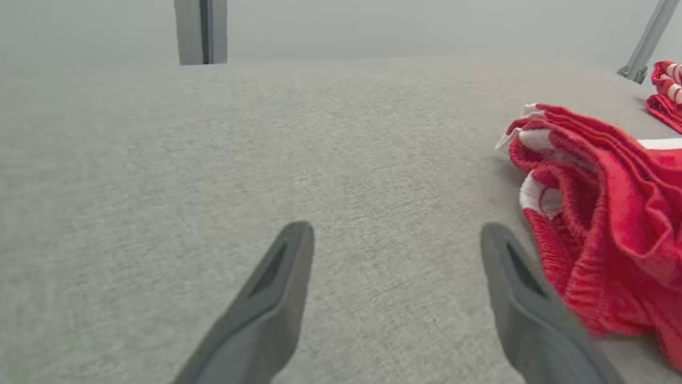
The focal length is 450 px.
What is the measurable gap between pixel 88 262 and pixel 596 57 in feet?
3.80

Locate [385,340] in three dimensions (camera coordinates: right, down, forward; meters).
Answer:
(0.016, 0.053, 0.156)

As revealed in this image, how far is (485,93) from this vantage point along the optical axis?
0.34m

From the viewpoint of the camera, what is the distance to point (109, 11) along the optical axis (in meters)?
0.57

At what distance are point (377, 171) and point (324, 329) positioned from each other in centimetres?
10.1

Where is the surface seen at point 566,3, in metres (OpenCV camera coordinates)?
(0.464, -0.393, 0.877)

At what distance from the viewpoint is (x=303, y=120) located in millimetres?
270

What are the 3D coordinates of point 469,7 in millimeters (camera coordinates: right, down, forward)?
(231, -332, 790)

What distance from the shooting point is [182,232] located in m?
0.19

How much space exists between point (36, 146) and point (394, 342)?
0.19m

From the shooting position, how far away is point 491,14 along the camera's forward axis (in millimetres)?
816

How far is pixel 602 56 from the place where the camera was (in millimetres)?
1021

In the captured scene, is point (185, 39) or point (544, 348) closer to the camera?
point (544, 348)

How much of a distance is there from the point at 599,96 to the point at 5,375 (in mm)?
439

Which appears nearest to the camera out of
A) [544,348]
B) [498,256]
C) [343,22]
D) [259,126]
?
[544,348]

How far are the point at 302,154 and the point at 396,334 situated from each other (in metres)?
0.12

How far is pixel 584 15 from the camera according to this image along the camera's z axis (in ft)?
3.00

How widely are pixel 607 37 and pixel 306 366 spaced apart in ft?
3.76

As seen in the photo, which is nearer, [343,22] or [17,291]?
[17,291]

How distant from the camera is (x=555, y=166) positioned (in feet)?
0.70

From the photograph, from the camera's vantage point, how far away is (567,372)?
63 millimetres

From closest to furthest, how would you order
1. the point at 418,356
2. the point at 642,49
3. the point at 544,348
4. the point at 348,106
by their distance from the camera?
the point at 544,348
the point at 418,356
the point at 348,106
the point at 642,49

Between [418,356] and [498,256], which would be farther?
[418,356]
